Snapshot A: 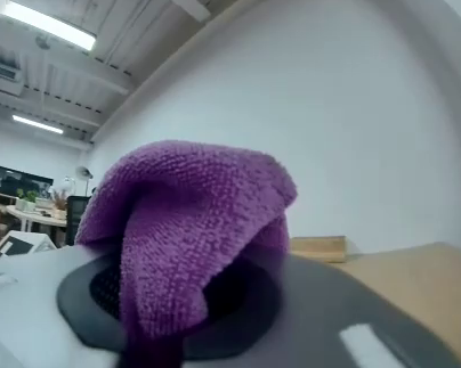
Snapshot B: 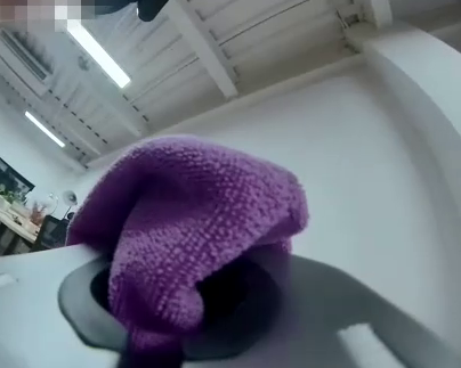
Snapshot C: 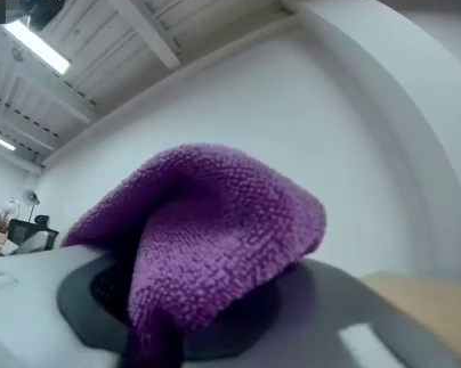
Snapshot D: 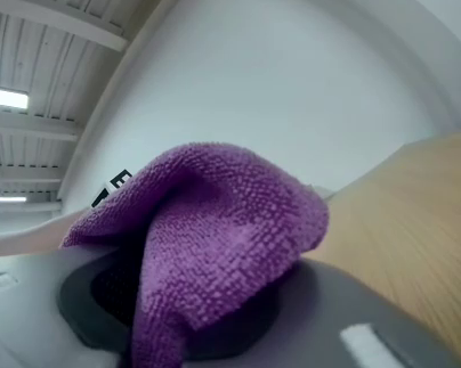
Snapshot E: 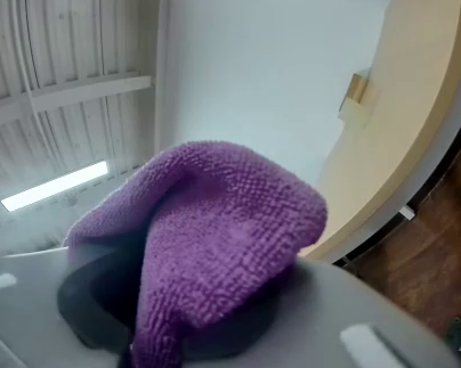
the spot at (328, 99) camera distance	103 centimeters.
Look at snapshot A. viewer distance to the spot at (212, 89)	127 centimeters.
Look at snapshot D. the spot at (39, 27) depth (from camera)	51 centimeters.
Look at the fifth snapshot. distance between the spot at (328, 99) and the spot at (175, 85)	149 centimeters.
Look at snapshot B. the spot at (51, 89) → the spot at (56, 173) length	223 centimeters.
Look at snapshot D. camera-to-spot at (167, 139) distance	118 centimeters.
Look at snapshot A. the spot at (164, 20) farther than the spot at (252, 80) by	21 centimeters.
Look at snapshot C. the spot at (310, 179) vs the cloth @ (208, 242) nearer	The cloth @ (208, 242).
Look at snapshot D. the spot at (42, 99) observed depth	117 centimeters.
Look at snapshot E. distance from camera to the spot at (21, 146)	94 centimeters.
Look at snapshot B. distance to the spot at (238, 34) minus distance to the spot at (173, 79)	-47 centimeters.
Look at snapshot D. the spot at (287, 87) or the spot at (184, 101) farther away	The spot at (184, 101).
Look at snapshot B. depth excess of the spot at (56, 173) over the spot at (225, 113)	116 centimeters.
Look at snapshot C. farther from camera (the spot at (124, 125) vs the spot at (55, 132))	The spot at (55, 132).
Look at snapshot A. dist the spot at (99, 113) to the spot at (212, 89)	331 centimeters.
